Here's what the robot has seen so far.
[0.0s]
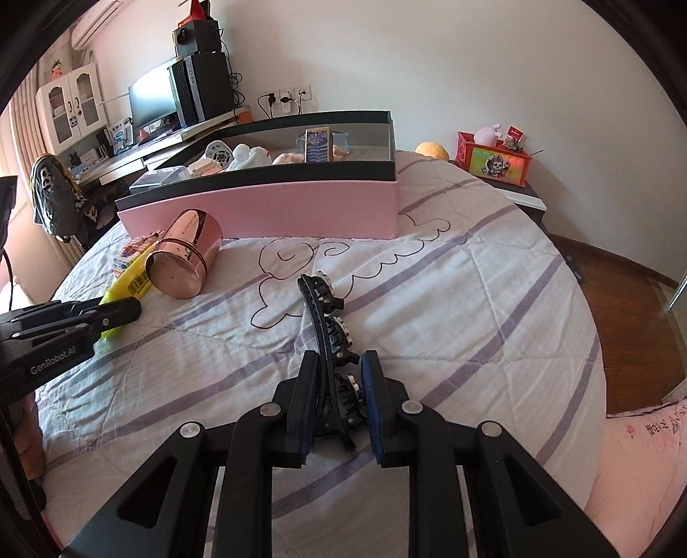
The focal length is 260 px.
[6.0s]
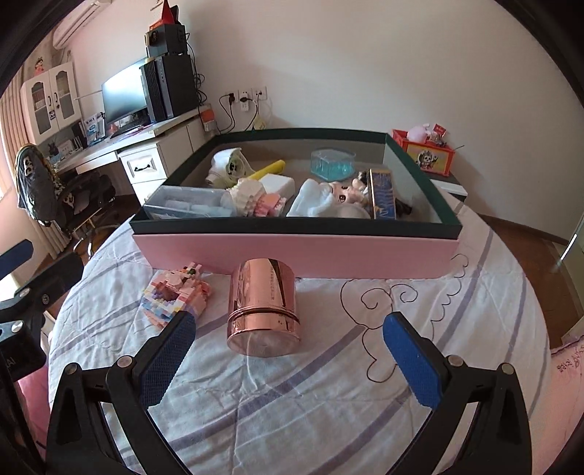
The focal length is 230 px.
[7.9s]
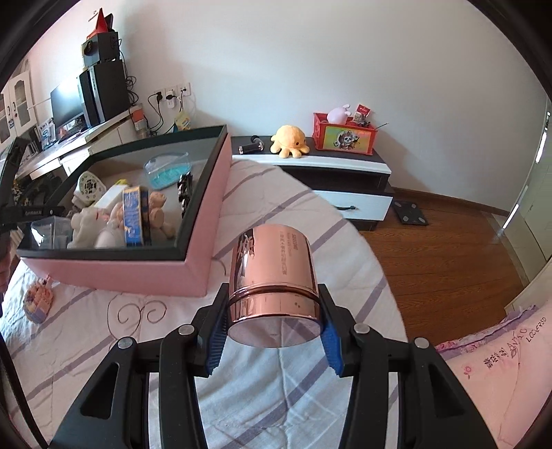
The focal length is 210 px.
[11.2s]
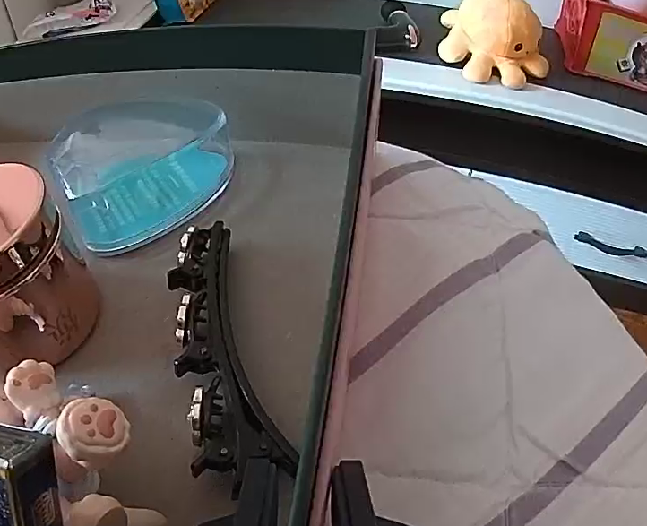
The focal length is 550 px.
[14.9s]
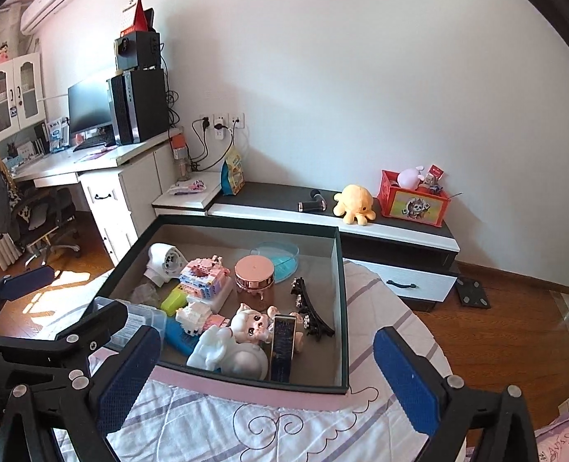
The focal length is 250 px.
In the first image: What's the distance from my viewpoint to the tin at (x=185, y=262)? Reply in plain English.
By my estimate, the tin at (x=185, y=262) is 147 millimetres from the camera.

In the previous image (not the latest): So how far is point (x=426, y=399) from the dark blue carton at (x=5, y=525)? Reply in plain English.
The distance separating point (x=426, y=399) and the dark blue carton at (x=5, y=525) is roughly 116 millimetres.

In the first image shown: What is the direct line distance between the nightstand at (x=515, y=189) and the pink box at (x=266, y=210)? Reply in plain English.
The estimated distance from the pink box at (x=266, y=210) to the nightstand at (x=515, y=189) is 1173 millimetres.

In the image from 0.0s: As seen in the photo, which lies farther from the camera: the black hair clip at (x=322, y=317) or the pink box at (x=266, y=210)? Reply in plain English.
In terms of distance to the camera, between the black hair clip at (x=322, y=317) and the pink box at (x=266, y=210) the larger belongs to the pink box.

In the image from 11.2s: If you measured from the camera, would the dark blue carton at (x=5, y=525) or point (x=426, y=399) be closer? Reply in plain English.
When the dark blue carton at (x=5, y=525) and point (x=426, y=399) are compared by distance to the camera, the closer is the dark blue carton at (x=5, y=525).

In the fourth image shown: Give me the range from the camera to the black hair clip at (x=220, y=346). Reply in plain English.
The depth at the black hair clip at (x=220, y=346) is 152 millimetres.

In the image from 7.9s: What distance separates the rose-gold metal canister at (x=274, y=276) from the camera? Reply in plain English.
The depth at the rose-gold metal canister at (x=274, y=276) is 92 millimetres.

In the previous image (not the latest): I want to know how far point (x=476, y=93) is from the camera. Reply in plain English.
Point (x=476, y=93) has a depth from the camera of 838 millimetres.

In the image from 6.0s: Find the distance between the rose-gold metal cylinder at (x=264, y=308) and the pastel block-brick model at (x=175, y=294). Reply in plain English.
The distance separating the rose-gold metal cylinder at (x=264, y=308) and the pastel block-brick model at (x=175, y=294) is roughly 78 millimetres.

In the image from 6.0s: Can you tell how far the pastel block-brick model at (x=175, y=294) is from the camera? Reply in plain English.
The z-distance from the camera to the pastel block-brick model at (x=175, y=294) is 153 millimetres.

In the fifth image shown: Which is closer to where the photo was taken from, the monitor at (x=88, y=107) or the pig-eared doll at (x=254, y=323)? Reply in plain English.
Of the two, the monitor at (x=88, y=107) and the pig-eared doll at (x=254, y=323), the one nearest the camera is the pig-eared doll.

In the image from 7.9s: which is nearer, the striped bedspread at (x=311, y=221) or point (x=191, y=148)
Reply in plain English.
Weighing the striped bedspread at (x=311, y=221) against point (x=191, y=148) for camera distance, the nearer is the striped bedspread at (x=311, y=221).

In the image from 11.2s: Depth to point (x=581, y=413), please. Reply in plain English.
In camera coordinates, point (x=581, y=413) has a depth of 151 millimetres.

